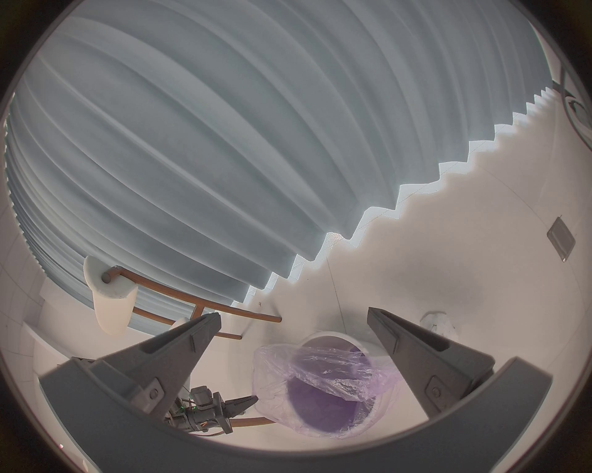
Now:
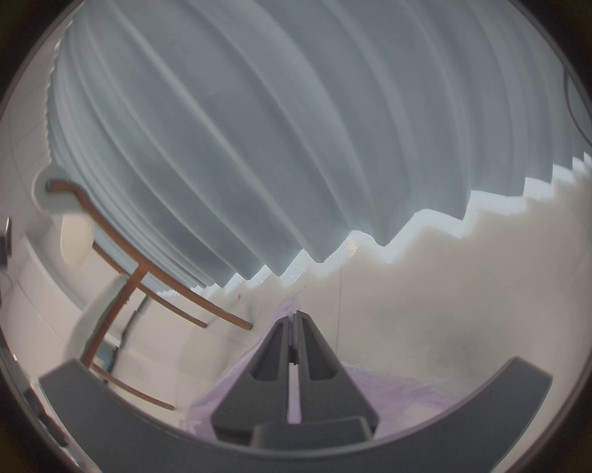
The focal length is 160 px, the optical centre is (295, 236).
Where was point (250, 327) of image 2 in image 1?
[280, 320]
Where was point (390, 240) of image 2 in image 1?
[352, 233]
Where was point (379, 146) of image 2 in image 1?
[331, 184]
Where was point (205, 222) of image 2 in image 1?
[220, 257]
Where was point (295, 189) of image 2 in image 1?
[286, 221]
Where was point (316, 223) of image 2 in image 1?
[303, 237]
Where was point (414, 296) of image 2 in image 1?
[373, 264]
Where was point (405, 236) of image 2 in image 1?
[361, 228]
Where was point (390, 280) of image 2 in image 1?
[358, 259]
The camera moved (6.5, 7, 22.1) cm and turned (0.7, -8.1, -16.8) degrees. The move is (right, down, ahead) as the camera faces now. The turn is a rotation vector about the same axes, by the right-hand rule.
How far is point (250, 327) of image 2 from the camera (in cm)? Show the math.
Same point in image 1: (280, 320)
Lens distortion: too large to triangulate
Estimated depth ≈ 48.6 cm
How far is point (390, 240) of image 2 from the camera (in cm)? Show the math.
Same point in image 1: (352, 233)
Lens distortion: too large to triangulate
Estimated depth ≈ 40.3 cm
